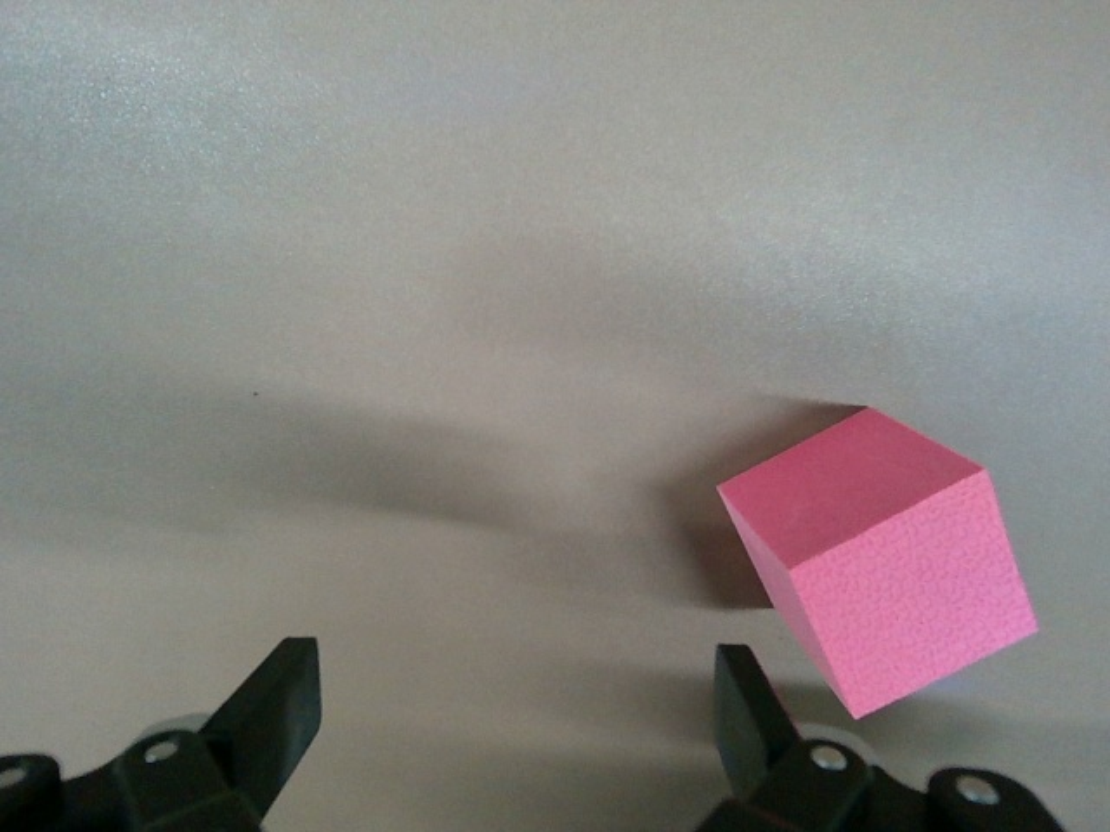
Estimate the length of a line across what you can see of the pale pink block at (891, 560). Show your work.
True size: about 8.2 cm
Opposite edges: (826, 430), (947, 672)
Size in pixels = sqrt((947 - 826)^2 + (672 - 430)^2) = 271 px
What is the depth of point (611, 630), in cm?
25.2
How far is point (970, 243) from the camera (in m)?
0.219
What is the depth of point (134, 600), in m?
0.232
